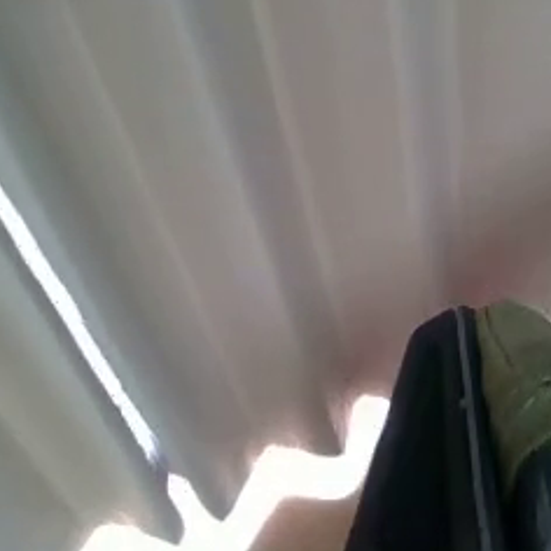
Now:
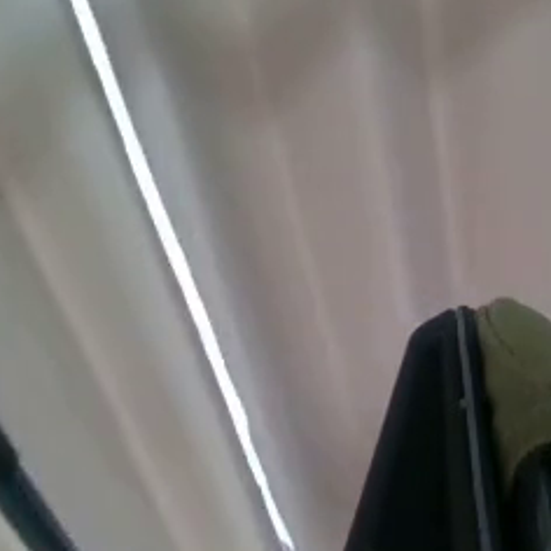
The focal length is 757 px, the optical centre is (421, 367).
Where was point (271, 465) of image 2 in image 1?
[119, 367]
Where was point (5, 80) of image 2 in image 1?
out of view
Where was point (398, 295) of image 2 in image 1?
[227, 173]
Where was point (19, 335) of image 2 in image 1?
out of view
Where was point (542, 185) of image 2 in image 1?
[368, 43]
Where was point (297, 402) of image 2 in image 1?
[136, 298]
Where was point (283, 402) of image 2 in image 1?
[121, 300]
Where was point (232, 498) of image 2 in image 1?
[81, 406]
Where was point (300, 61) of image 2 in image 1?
out of view
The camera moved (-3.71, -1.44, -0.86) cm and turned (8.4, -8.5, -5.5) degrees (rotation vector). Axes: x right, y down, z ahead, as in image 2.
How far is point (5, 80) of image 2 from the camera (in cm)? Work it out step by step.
In image 1: out of view, so can't triangulate
Estimated depth: about 55.6 cm
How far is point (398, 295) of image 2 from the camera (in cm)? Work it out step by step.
In image 1: (227, 173)
Lens distortion: small
Without the rotation = (227, 173) rotated by (-8.4, 8.5, 5.5) degrees = (360, 280)
Shift in x = 360 - 398 = -38 px
Pixels from centre = 360 - 421 = -61 px
Depth = (focal length * move right - pixels from centre * move ahead) / shift = (757 * (-3.71) - (-61) * (-0.86)) / (-38) = (-2808.47 - 52.46) / (-38) = -2860.93 / (-38) = 75.3 cm
